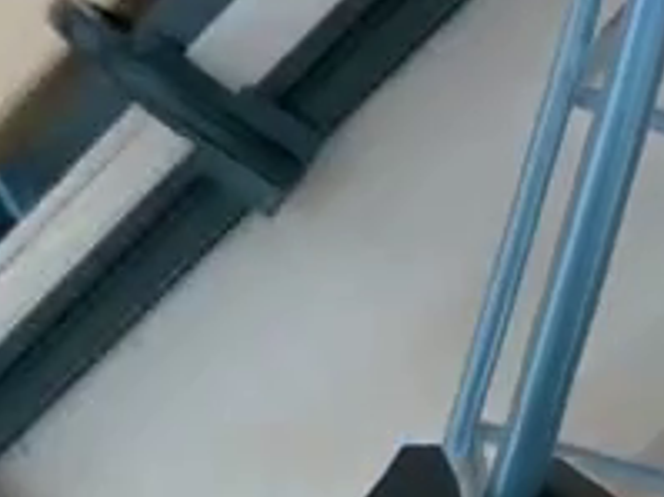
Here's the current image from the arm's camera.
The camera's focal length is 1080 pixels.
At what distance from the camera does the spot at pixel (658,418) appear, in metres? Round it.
0.29 m.
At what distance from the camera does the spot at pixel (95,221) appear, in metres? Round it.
0.31 m.
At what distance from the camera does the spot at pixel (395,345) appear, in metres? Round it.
0.30 m.
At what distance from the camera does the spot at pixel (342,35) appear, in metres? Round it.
0.29 m.
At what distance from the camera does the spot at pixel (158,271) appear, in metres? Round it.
0.30 m.
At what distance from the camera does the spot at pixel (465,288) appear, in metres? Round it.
0.30 m.
